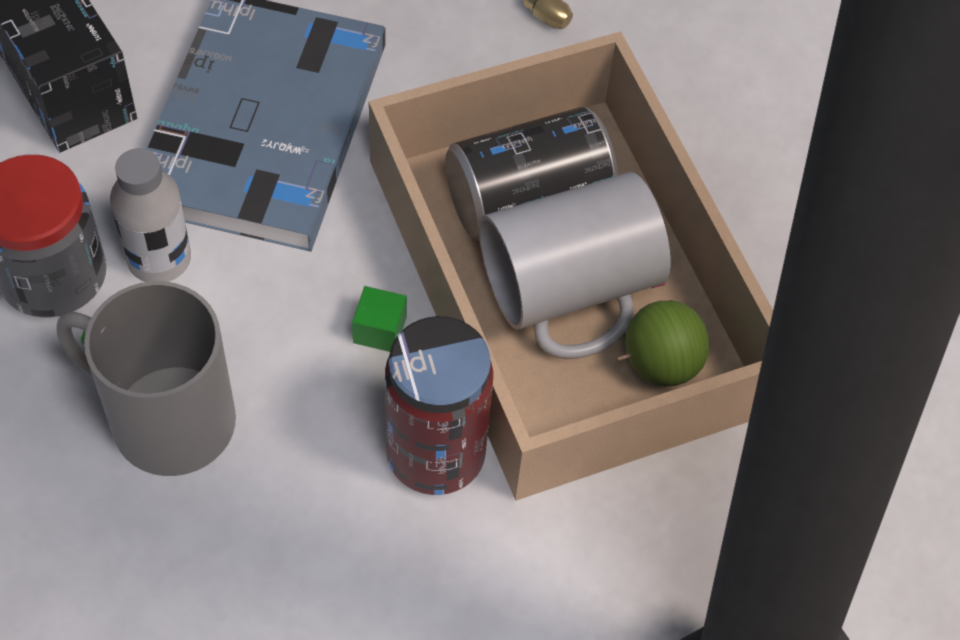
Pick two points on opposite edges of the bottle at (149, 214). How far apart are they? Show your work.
Physical size ≈ 4.6 cm
Edge pixels: (116, 223), (181, 207)
Size in pixels = √((181 − 116)² + (223 − 207)²) = 67 px
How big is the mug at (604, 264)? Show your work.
Physical size ≈ 13.3 cm
Edge pixels: (495, 297), (668, 246)
Size in pixels = √((668 − 495)² + (297 − 246)²) = 180 px
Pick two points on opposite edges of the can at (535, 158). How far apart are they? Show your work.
Physical size ≈ 12.2 cm
Edge pixels: (452, 198), (603, 127)
Size in pixels = √((603 − 452)² + (198 − 127)²) = 167 px
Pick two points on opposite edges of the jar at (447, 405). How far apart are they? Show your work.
Physical size ≈ 6.6 cm
Edge pixels: (385, 405), (490, 405)
Size in pixels = 490 − 385 = 105 px
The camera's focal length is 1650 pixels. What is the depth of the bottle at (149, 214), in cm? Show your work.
Depth = focal length × physical size / size in pixels = 1650 × 4.6 / 67 = 113.3 cm
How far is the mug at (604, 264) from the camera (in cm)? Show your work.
Depth = focal length × physical size / size in pixels = 1650 × 13.3 / 180 = 121.9 cm
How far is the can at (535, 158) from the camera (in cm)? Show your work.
Depth = focal length × physical size / size in pixels = 1650 × 12.2 / 167 = 120.5 cm
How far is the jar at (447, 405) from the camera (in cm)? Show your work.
Depth = focal length × physical size / size in pixels = 1650 × 6.6 / 105 = 103.7 cm
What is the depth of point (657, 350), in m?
1.124
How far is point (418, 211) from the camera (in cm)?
114.9
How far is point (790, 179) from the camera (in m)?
1.268
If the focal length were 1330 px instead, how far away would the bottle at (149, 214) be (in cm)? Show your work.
Depth = focal length × physical size / size in pixels = 1330 × 4.6 / 67 = 91.3 cm
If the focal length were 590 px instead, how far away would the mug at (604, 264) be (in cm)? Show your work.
Depth = focal length × physical size / size in pixels = 590 × 13.3 / 180 = 43.6 cm
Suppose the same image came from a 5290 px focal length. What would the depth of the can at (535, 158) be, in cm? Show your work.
Depth = focal length × physical size / size in pixels = 5290 × 12.2 / 167 = 386.5 cm
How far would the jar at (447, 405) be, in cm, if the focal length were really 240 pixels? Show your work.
Depth = focal length × physical size / size in pixels = 240 × 6.6 / 105 = 15.1 cm
